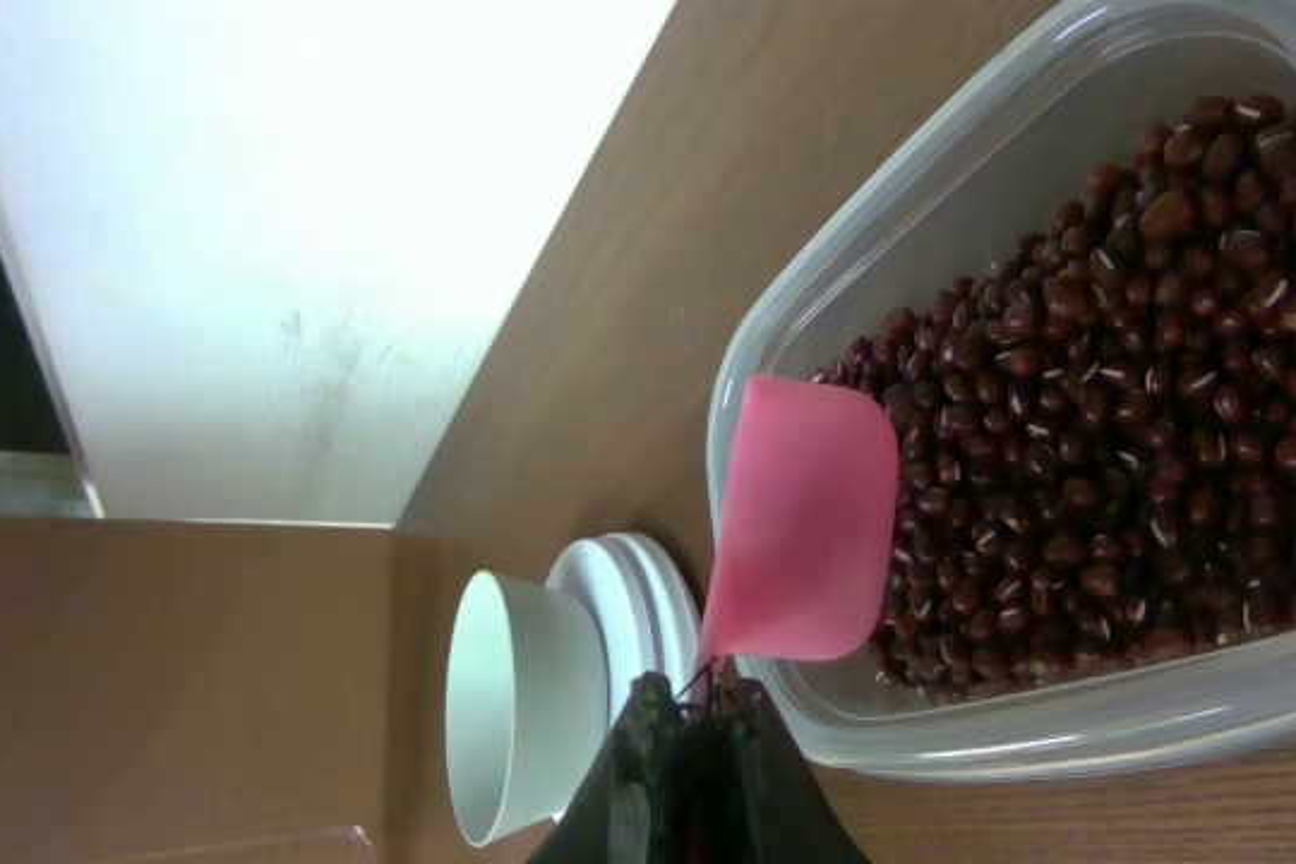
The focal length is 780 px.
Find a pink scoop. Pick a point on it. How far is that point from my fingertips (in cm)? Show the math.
Where the fingertips would meet: at (714, 717), depth ≈ 9.5 cm
Pink scoop: at (805, 543), depth ≈ 10.9 cm
Ahead = object depth − fingertip depth = 10.9 − 9.5 = 1.4 cm
Right of the fingertips ≈ 1.3 cm
Down from the fingertips ≈ -1.9 cm
Total distance = √(ahead² + right² + down²) = √(1.4² + 1.3² + (-1.9)²) = 2.7 cm
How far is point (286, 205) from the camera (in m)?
0.57
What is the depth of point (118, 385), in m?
0.75
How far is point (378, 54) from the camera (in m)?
0.47
